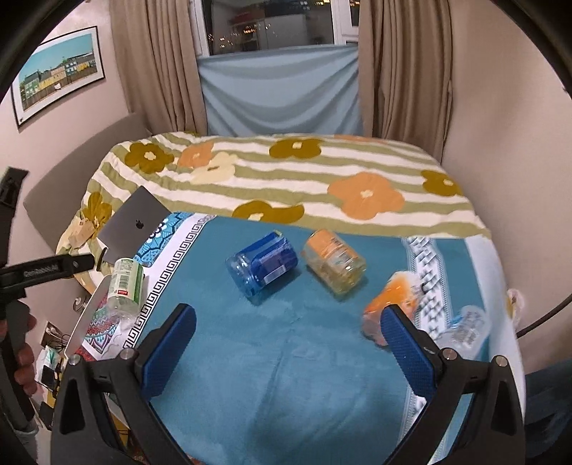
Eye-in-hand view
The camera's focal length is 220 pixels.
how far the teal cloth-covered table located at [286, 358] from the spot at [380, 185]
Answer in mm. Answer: 733
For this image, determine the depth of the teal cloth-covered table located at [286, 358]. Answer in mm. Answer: 245
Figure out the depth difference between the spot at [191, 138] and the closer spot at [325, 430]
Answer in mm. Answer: 1094
